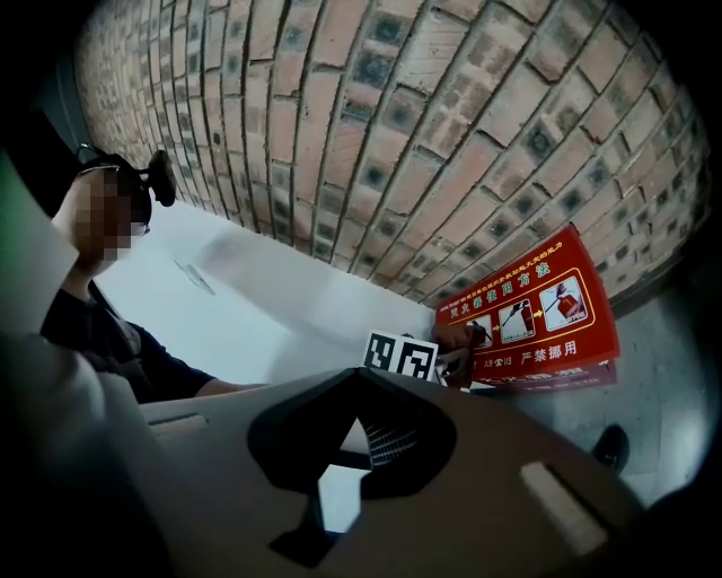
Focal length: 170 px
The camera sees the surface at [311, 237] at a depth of 41.9 cm.
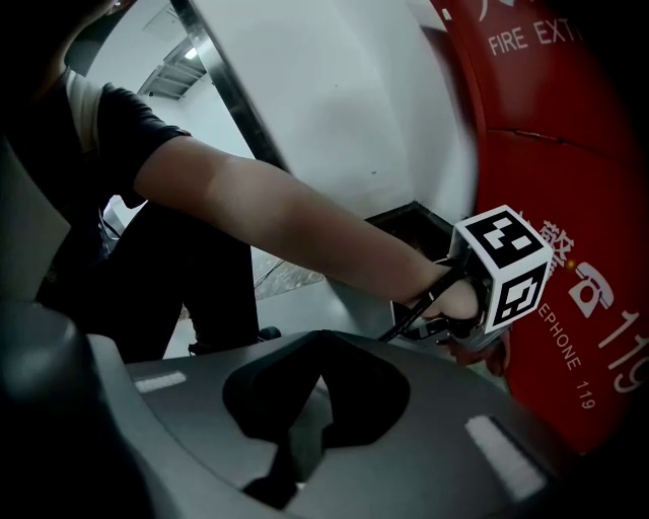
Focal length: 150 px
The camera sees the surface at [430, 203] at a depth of 33.2 cm.
